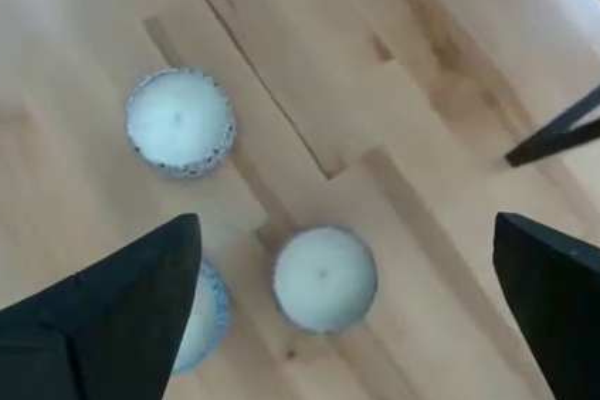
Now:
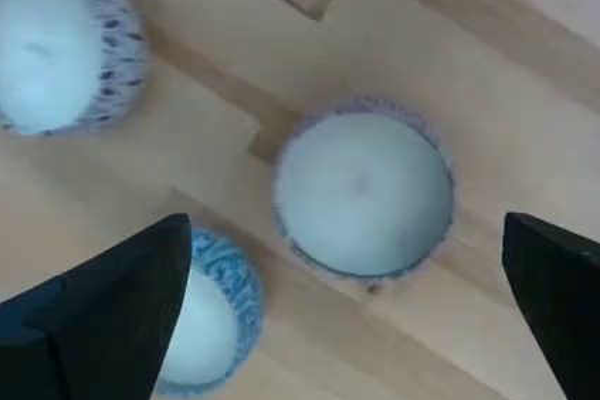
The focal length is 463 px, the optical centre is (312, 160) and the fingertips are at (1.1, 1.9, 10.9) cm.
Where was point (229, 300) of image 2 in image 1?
[217, 312]
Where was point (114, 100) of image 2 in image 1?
[206, 165]
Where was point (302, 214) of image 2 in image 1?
[286, 279]
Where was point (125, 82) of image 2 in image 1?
[216, 159]
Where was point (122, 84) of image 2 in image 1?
[215, 159]
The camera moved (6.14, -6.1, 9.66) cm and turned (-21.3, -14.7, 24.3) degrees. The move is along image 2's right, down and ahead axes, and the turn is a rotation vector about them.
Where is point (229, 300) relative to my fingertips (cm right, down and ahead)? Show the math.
Same point in image 1: (217, 312)
Lens distortion: small
With the camera's turn undone = (217, 312) rotated by (21.3, 14.7, -24.3) degrees = (368, 138)
Parallax in y = 138 - 300 = -162 px
Pixels from centre = 138 - 160 = -22 px
Depth = (focal length · move down - pixels from centre · move ahead) / parallax = (463 · (-6.1) - (-22) · 9.66) / (-162) = (-2824.3 - (-212.52)) / (-162) = -2611.78 / (-162) = 16.1 cm
Right of the camera = (x - centre x) · depth / focal length = (229 - 312) · 16.1 / 463 = -2.9 cm
Down from the camera = (y - centre y) · depth / focal length = (300 - 160) · 16.1 / 463 = 4.9 cm
From the fingertips = (right, down, depth) - fingertips = (-2.9, 4.9, 16.1) - (1.1, 1.9, 10.9) = (-4.0, 3.0, 5.2) cm
If I closed now, would that point be between the fingertips? no
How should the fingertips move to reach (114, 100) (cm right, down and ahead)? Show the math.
Same point in image 1: (206, 165)
Lens distortion: small
With the camera's turn undone = (206, 165) rotated by (21.3, 14.7, -24.3) degrees = (296, 12)
Parallax in x = 296 - 114 = 182 px
Pixels from centre = 296 - 312 = -16 px
Depth = (focal length · move right - pixels from centre · move ahead) / parallax = (463 · 6.14 - (-16) · 9.66) / 182 = (2842.82 - (-154.56)) / 182 = 2997.38 / 182 = 16.5 cm
Right of the camera = (x - centre x) · depth / focal length = (114 - 312) · 16.5 / 463 = -7.1 cm
Down from the camera = (y - centre y) · depth / focal length = (100 - 160) · 16.5 / 463 = -2.1 cm
From the fingertips = (right, down, depth) - fingertips = (-7.1, -2.1, 16.5) - (1.1, 1.9, 10.9) = (-8.2, -4.0, 5.6) cm
If I closed now, would that point be between the fingertips? no
